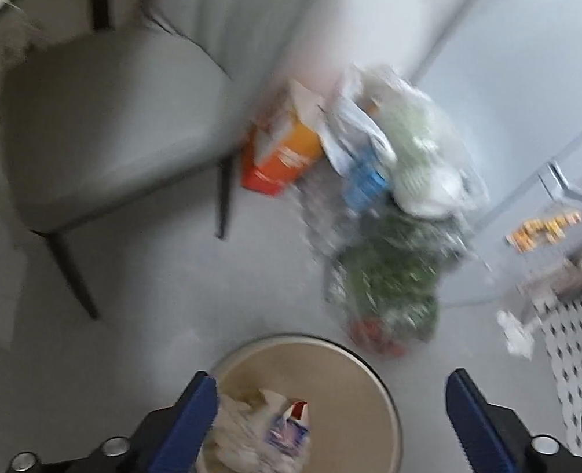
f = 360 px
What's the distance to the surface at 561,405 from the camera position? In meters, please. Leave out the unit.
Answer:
0.963
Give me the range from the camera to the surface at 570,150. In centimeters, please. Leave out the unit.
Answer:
48.8
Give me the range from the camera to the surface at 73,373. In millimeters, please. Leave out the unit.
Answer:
644
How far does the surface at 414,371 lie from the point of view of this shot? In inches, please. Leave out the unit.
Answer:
34.8
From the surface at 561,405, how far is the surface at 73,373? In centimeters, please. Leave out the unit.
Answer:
160.7
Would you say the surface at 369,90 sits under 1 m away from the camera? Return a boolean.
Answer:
True
